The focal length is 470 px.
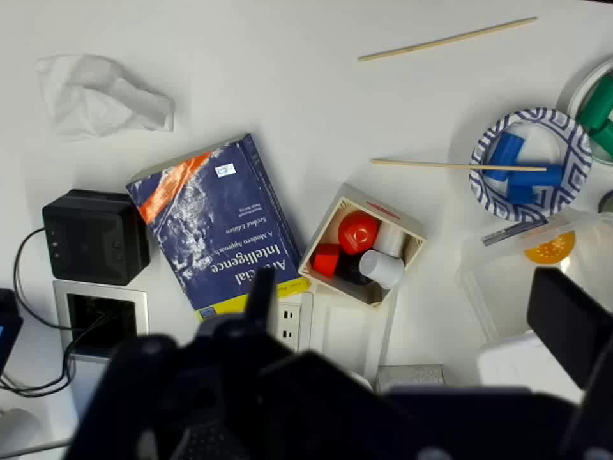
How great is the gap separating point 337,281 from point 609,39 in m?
0.463

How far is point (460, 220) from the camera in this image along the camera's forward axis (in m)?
0.678

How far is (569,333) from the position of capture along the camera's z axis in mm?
134

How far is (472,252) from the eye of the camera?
2.241 ft

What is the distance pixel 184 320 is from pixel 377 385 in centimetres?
34.2

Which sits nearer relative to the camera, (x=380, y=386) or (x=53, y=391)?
(x=380, y=386)

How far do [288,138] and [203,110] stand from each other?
12.6cm

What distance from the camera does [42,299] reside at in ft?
2.711

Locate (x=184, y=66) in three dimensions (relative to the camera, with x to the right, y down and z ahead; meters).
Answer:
(-0.166, -0.223, 0.642)

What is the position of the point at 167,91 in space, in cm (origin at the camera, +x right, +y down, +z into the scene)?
(-19.4, -19.3, 65.8)

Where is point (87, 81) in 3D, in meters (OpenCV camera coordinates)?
(-0.297, -0.202, 0.643)

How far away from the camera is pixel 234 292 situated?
72.0cm

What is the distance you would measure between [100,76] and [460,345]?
67.3 centimetres

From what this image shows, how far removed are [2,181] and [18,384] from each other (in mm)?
412

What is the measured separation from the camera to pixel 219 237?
27.02 inches

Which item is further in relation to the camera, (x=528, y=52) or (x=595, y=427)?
(x=528, y=52)

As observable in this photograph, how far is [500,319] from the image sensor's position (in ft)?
2.405

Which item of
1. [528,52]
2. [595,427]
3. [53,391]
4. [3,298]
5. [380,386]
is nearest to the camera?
[595,427]

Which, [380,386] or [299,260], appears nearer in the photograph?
[299,260]

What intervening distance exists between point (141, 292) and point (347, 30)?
0.526m

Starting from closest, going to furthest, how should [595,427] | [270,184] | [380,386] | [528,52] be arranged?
[595,427], [528,52], [270,184], [380,386]

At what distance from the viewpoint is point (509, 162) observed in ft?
1.922

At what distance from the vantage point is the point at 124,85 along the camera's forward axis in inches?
25.00
